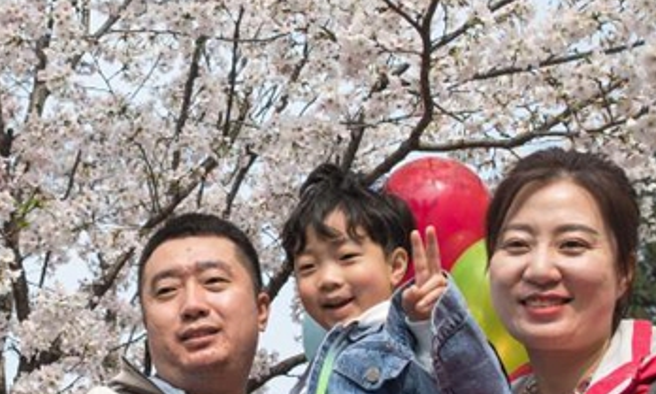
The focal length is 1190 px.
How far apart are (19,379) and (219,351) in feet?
10.6

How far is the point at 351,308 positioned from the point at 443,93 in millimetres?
2718

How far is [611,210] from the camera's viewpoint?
2062 mm

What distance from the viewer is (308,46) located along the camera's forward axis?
18.6ft

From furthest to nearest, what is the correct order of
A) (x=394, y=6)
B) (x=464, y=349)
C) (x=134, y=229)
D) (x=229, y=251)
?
(x=134, y=229) > (x=394, y=6) > (x=229, y=251) > (x=464, y=349)

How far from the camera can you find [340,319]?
2376mm

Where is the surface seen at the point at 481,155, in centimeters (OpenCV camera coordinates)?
(67, -18, 543)

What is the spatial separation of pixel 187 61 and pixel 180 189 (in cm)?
113

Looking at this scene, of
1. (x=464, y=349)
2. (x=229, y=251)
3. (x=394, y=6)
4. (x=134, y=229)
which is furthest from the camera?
(x=134, y=229)

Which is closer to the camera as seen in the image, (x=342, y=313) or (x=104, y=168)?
(x=342, y=313)

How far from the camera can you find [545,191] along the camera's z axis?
2067 mm

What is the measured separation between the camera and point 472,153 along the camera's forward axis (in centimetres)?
541

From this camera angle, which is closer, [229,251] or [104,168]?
[229,251]

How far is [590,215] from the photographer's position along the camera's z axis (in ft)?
6.69

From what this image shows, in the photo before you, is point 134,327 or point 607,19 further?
point 134,327

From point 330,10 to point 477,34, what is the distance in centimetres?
61

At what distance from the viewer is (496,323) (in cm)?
273

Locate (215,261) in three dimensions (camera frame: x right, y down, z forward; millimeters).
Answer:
(-216, 124, 2288)

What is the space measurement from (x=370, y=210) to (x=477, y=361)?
1.92ft

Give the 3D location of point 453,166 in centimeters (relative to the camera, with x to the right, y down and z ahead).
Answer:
(32, -8, 312)

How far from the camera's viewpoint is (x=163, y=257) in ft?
7.58

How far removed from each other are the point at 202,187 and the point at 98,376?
1230 millimetres

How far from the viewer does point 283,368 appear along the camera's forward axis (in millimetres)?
5526
